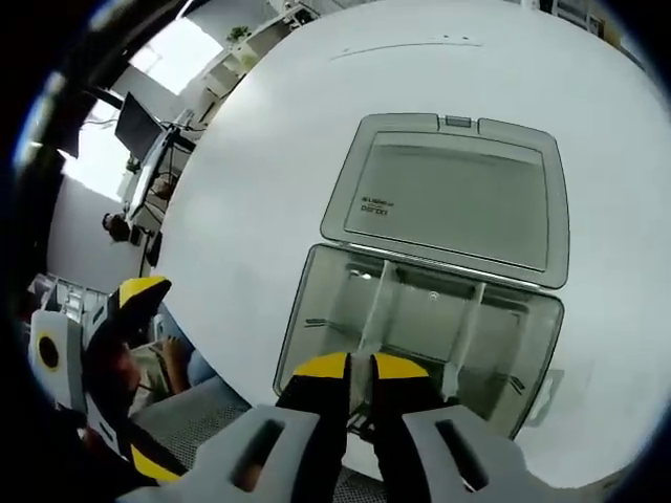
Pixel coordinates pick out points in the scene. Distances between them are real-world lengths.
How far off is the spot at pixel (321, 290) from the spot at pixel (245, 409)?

It's about 199 mm.

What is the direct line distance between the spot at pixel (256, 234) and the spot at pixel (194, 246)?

Looks like 180 mm.

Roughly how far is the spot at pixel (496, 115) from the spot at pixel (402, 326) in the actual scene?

Around 223 mm, point to point.

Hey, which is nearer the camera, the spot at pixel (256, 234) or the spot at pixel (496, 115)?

The spot at pixel (496, 115) sits closer.

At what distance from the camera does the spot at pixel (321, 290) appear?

The camera is 160 mm from the spot at pixel (321, 290).

